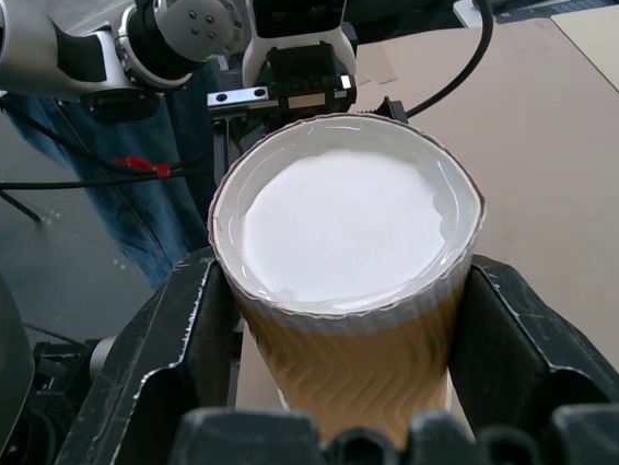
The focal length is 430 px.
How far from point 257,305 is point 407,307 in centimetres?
2.5

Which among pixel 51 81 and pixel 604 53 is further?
pixel 604 53

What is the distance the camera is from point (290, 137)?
97 mm

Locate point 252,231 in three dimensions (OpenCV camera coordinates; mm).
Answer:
(-11, 0, 86)

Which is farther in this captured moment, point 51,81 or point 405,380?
point 51,81

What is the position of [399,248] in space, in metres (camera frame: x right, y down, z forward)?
(0.016, 0.003, 0.077)

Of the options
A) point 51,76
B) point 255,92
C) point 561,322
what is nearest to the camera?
point 561,322

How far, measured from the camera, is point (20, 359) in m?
0.297

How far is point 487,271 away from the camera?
0.266 ft

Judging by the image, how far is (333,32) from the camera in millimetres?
215

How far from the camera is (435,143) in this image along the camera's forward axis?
0.090 m

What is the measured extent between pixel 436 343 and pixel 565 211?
1.106 feet

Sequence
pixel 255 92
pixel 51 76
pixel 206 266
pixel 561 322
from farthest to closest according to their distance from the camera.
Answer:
pixel 51 76 > pixel 255 92 > pixel 206 266 > pixel 561 322

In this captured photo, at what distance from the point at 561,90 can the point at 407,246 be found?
49.8cm

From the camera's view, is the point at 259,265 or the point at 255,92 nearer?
the point at 259,265

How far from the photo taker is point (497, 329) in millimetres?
73

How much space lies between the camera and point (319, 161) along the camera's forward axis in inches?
3.75

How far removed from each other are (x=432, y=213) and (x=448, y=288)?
0.048 ft

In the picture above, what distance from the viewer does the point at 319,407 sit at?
87 mm

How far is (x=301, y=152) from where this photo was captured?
0.096 meters

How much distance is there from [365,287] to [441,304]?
0.014m

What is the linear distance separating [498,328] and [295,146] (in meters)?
0.055

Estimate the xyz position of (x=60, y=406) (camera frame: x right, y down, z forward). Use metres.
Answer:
(-0.217, 0.152, 0.368)
